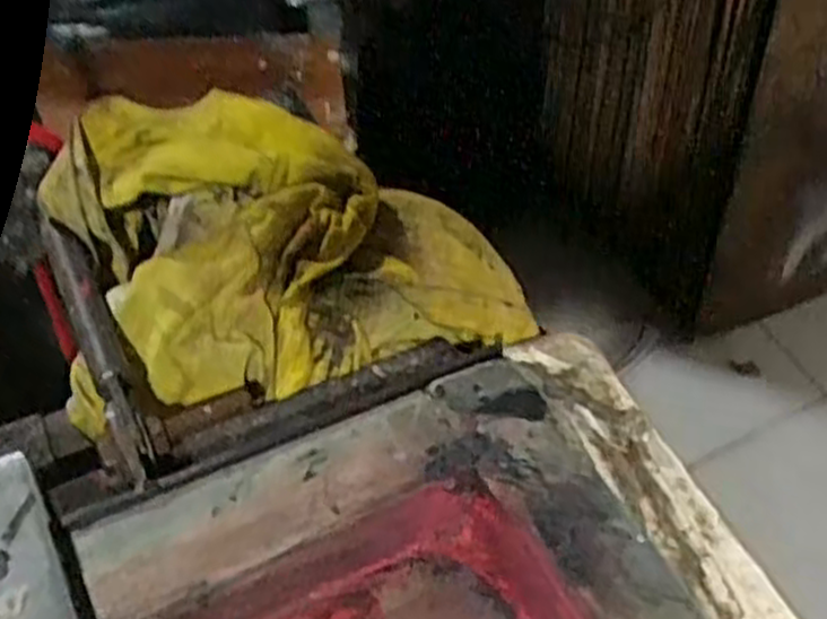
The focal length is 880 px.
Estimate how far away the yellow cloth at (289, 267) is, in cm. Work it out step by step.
Edge pixels: (41, 185), (537, 335)
Real size ≈ 23.0 cm
Size in the image = √((537 - 41)² + (335 - 185)²) = 518 px
Distance from the camera = focal length · real size / size in the image = 880 · 23.0 / 518 = 39.1 cm
